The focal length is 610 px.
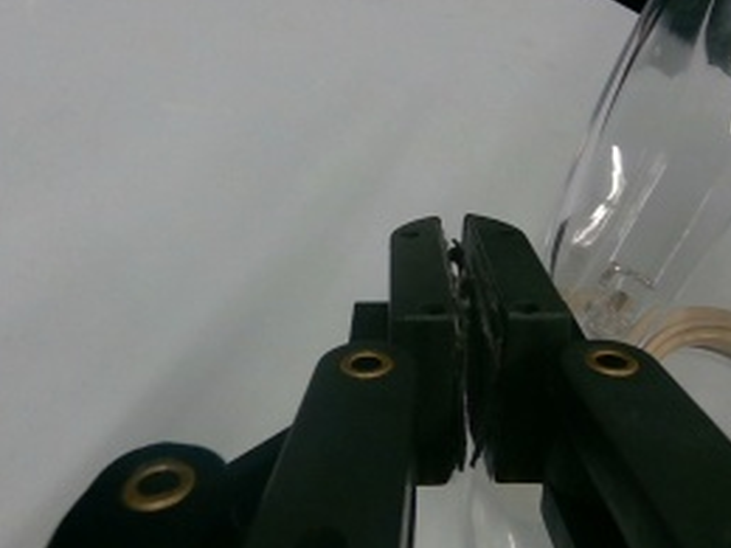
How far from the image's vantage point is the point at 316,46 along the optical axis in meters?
0.316

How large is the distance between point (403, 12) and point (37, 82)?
0.192 metres

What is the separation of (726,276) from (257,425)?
24.1 centimetres

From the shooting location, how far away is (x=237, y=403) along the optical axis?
21.1 cm

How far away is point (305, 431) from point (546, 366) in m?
0.034

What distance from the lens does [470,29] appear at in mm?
352

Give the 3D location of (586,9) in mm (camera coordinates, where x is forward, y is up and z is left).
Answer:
(394, 175, -147)

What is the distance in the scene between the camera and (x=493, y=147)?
0.306 meters

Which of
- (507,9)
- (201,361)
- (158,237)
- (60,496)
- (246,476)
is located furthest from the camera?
(507,9)

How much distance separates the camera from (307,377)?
0.221 metres

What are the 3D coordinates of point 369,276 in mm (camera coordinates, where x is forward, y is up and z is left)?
(250, -1, -2)

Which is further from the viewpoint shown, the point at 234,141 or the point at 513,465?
the point at 234,141

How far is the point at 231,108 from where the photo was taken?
0.923ft

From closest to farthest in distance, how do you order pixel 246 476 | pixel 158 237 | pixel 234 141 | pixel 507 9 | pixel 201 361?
pixel 246 476, pixel 201 361, pixel 158 237, pixel 234 141, pixel 507 9

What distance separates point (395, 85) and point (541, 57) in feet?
0.335

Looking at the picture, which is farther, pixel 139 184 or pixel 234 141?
pixel 234 141

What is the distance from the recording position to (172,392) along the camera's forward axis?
8.18 inches

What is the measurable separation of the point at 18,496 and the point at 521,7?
364 mm

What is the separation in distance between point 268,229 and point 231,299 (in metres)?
0.036

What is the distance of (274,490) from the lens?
5.7 cm

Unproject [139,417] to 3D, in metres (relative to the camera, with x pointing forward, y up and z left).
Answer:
(0.201, -0.046, 0.073)

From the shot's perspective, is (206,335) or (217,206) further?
(217,206)

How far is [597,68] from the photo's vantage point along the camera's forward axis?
1.183ft
